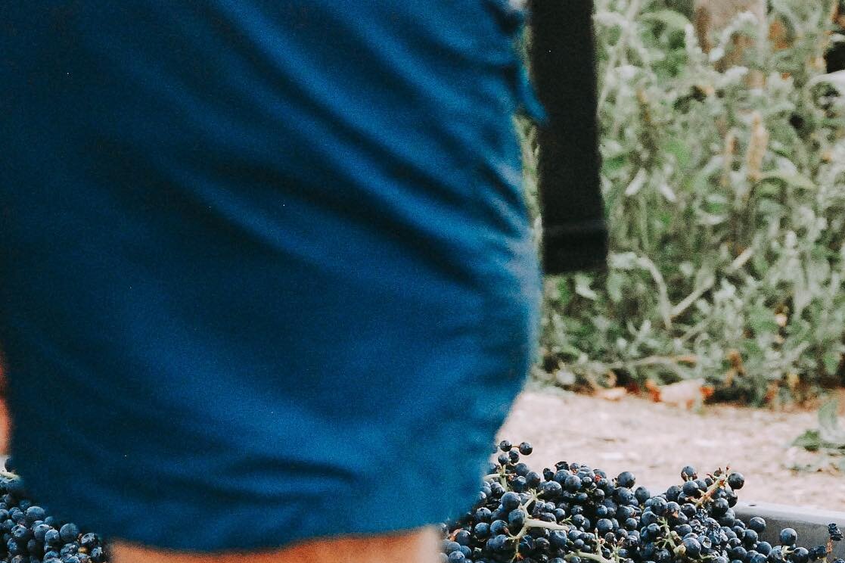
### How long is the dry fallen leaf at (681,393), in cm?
About 9.0 cm.

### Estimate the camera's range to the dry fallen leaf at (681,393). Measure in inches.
About 144.5 in.

